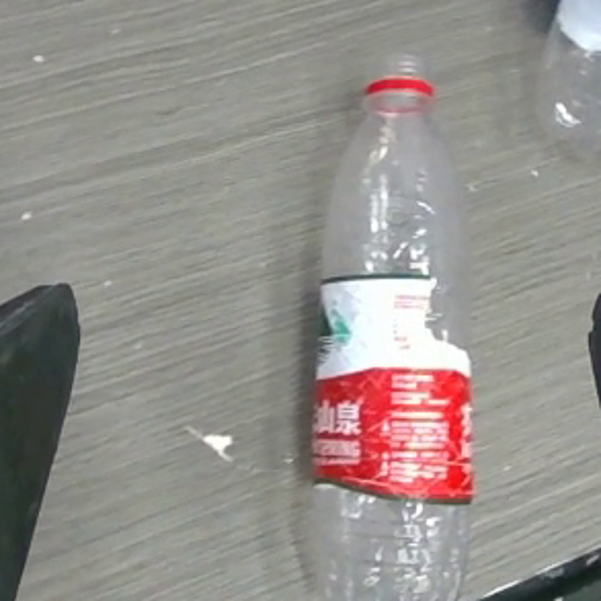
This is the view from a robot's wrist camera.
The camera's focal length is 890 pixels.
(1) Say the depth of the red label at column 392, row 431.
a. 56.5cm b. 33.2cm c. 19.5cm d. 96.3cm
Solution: b.
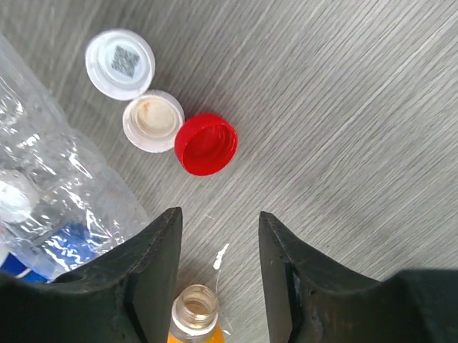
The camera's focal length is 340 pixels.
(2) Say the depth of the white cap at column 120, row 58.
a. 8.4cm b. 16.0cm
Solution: b.
